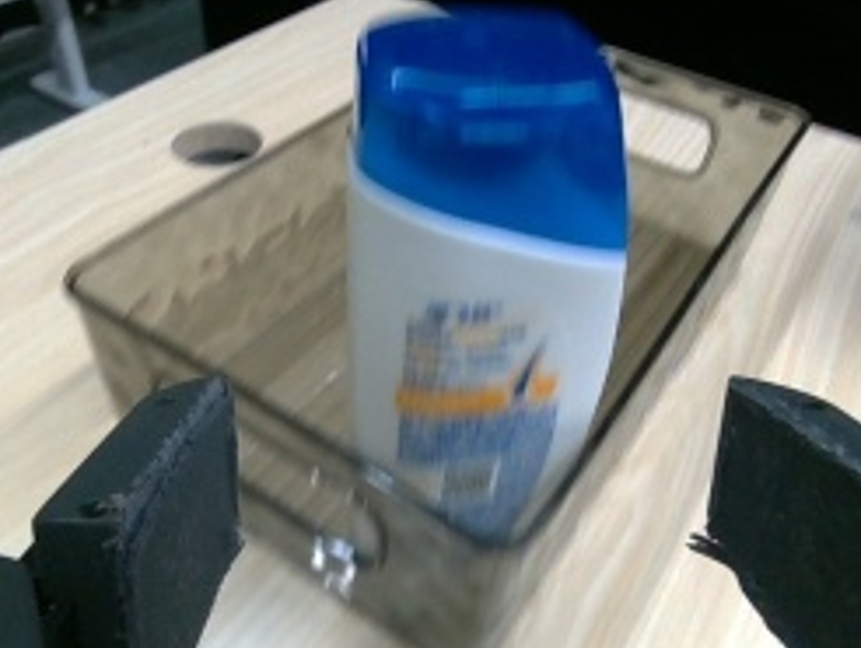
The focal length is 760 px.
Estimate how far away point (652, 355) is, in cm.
21.0
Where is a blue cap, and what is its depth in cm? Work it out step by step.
Pixel: (488, 138)
Edge pixels: (358, 127), (621, 127)
Apparent span = 621 - 358 = 263 px
True span ≈ 4.5 cm
Distance from the camera = focal length * true span / apparent span = 760 * 4.5 / 263 = 13.0 cm
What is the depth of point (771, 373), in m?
0.32
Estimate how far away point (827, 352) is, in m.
0.33
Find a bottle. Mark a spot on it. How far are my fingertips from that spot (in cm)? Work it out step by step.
Where the fingertips would meet: pixel (474, 425), depth ≈ 11.4 cm
Bottle: pixel (488, 208), depth ≈ 13.0 cm
Forward = object depth - fingertip depth = 13.0 - 11.4 = 1.6 cm
Right of the fingertips ≈ 0.4 cm
Down from the fingertips ≈ -3.6 cm
Total distance = sqrt(forward^2 + right^2 + down^2) = sqrt(1.6^2 + 0.4^2 + (-3.6)^2) = 4.0 cm
